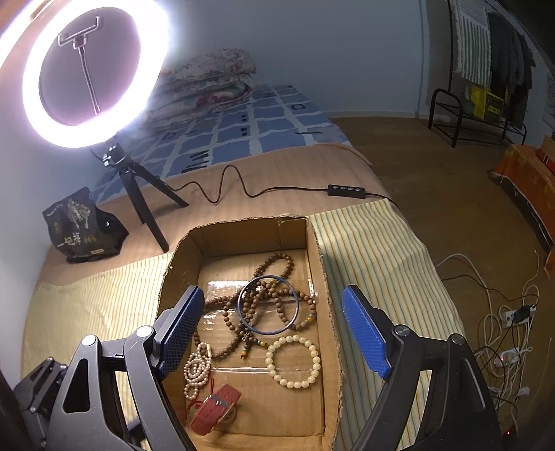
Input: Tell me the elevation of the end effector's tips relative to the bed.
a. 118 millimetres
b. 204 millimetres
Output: a
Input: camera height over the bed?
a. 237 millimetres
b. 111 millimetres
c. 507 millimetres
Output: a
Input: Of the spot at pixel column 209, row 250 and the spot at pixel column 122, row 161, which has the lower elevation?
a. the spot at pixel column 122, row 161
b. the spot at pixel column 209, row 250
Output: b
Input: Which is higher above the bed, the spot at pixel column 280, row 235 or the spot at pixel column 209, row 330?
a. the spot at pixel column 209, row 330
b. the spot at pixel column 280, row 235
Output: b
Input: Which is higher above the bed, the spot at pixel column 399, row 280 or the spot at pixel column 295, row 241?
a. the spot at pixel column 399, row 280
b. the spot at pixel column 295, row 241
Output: b
